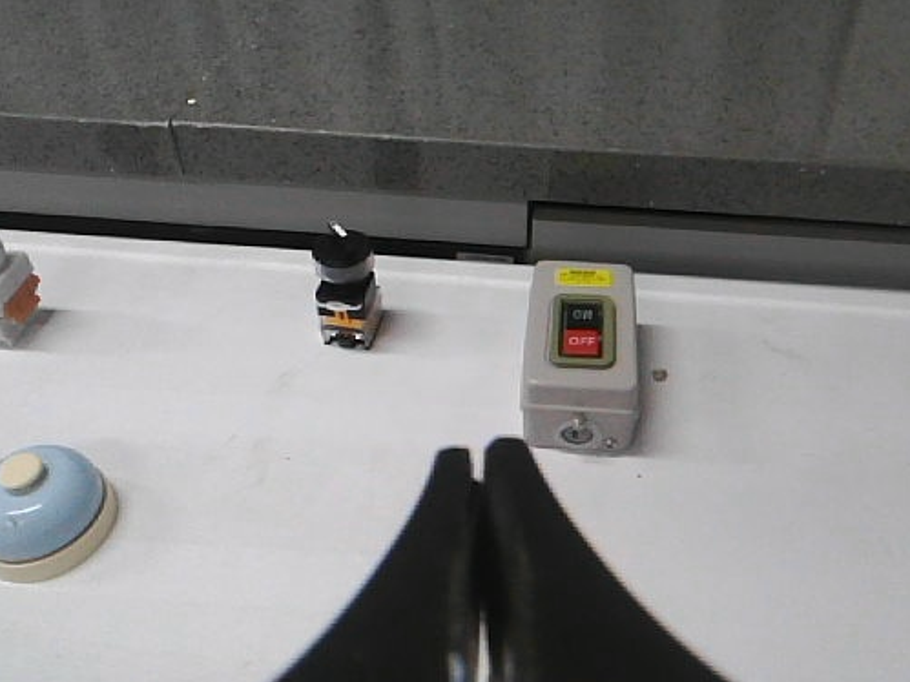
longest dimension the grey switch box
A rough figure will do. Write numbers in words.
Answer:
One hundred six millimetres
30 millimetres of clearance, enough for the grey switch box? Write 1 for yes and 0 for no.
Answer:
0
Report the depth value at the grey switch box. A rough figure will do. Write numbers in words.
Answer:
Four hundred forty-three millimetres
